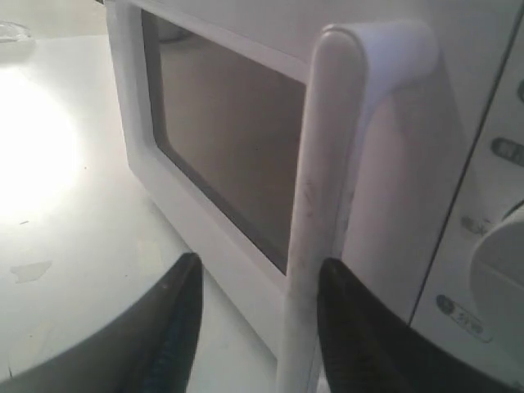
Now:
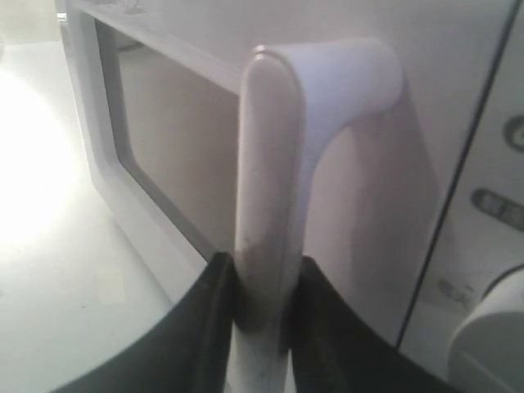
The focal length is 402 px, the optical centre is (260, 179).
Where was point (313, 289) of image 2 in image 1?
moved
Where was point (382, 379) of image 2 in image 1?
on the gripper
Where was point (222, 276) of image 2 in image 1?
on the gripper
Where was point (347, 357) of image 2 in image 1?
on the gripper
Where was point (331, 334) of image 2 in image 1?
on the gripper
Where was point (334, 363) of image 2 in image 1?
on the gripper
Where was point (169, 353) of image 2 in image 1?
on the gripper
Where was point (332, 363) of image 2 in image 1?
on the gripper
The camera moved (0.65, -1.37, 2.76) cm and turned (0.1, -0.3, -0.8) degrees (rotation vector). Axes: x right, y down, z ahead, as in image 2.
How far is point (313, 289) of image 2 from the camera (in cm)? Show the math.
Match in image 1: it moved, so can't triangulate
Depth by eye ≈ 9.1 cm
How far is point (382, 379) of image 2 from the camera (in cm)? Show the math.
Match in image 1: it moves with the camera, so can't triangulate
Depth by eye ≈ 6.2 cm
